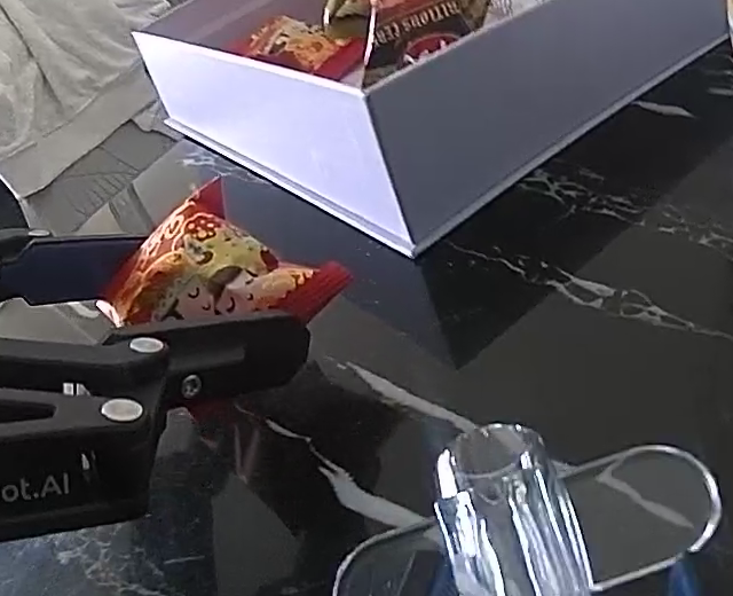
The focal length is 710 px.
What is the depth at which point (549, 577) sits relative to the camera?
4.01 inches

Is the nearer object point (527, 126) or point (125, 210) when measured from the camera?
point (527, 126)

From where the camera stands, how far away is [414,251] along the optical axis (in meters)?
0.224

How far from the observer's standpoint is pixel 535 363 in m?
0.179

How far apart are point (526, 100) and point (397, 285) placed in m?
0.075

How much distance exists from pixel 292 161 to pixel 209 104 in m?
0.070

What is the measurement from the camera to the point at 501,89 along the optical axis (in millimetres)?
216

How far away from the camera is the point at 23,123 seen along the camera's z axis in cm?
78.2

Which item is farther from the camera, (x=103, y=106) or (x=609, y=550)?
(x=103, y=106)

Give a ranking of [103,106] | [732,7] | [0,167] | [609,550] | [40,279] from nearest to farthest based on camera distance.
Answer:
1. [609,550]
2. [732,7]
3. [40,279]
4. [0,167]
5. [103,106]

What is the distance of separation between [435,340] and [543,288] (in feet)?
0.113

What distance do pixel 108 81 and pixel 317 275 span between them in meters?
0.821

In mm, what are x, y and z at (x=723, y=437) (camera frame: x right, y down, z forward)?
(81, 32, 145)

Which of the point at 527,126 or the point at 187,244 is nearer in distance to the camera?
the point at 187,244

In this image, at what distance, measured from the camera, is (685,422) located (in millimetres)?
151

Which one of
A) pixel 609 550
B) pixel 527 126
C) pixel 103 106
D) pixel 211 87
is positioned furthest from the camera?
pixel 103 106

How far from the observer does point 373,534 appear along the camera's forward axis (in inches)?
6.26

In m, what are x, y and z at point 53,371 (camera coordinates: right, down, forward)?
(-0.059, 0.012, 0.122)

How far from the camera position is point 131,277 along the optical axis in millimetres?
195

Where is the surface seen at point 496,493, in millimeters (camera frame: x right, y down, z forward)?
(21, 32, 111)

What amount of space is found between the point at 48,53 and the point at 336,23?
2.294 ft

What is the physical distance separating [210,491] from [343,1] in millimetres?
199

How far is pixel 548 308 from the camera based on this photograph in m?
0.192
